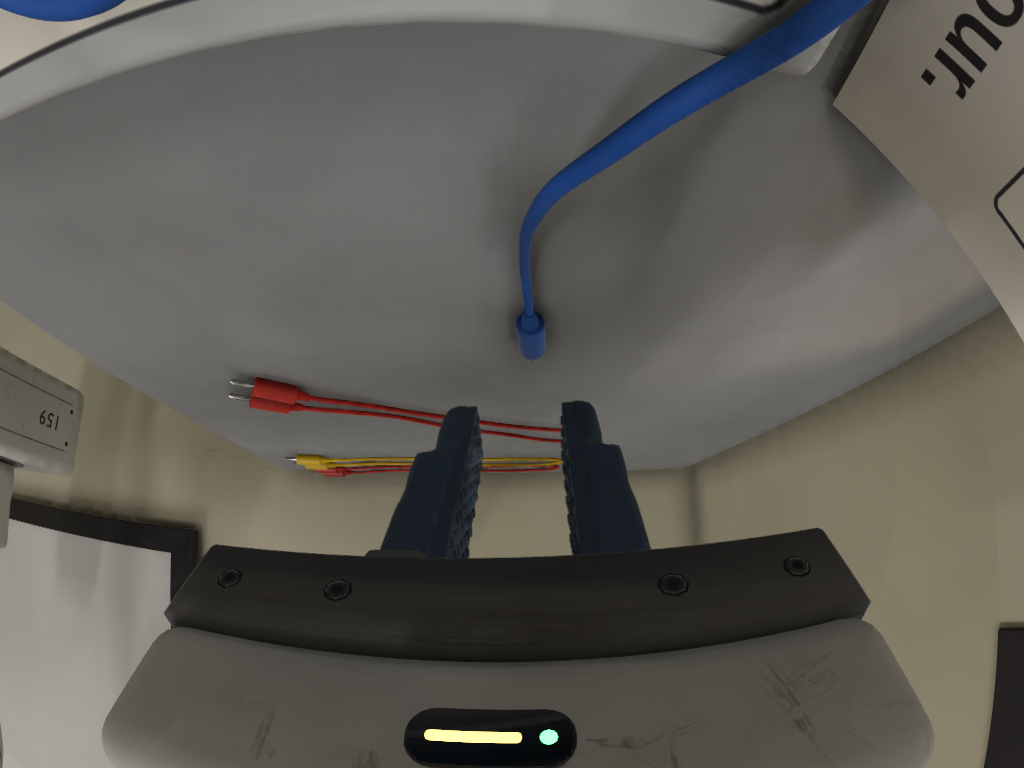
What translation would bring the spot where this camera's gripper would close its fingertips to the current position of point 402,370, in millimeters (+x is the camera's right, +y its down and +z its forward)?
(-68, -23, 124)

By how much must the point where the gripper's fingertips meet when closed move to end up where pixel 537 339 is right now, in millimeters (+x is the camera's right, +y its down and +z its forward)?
(8, -35, 58)

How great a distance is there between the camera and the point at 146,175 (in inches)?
4.57

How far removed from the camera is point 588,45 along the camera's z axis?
0.304 feet

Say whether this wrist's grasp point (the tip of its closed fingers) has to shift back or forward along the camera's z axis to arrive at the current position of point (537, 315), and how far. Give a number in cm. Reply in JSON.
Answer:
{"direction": "forward", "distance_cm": 5.6}

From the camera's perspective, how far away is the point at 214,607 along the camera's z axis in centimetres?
6.3

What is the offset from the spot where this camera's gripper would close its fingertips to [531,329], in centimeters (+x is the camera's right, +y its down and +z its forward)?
(0.6, -3.9, 5.3)

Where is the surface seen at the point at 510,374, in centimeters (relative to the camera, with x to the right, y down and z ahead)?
(-0.1, -0.6, 29.8)

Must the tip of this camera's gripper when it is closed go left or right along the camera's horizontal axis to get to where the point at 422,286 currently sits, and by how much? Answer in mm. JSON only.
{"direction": "left", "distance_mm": 39}

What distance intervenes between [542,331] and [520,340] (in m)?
0.013

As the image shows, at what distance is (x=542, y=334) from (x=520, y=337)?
1.0 centimetres

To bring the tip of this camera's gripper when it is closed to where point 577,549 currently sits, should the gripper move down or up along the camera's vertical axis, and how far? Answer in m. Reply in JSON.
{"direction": "down", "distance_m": 0.018}

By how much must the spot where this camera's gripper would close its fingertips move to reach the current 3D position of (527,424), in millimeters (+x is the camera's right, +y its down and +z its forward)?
(10, 19, 253)

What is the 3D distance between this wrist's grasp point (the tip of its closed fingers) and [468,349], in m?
0.106

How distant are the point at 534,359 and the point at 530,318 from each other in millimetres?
38

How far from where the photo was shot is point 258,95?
98 mm

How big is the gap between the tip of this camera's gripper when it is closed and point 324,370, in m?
0.169

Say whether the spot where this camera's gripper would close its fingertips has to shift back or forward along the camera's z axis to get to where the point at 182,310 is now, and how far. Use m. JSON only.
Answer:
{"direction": "forward", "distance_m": 0.038}

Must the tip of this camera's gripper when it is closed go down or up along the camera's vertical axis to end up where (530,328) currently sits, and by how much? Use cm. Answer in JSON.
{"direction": "up", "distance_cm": 4.0}

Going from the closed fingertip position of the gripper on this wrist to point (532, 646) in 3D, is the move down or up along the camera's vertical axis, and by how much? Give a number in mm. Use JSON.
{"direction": "down", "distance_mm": 19}
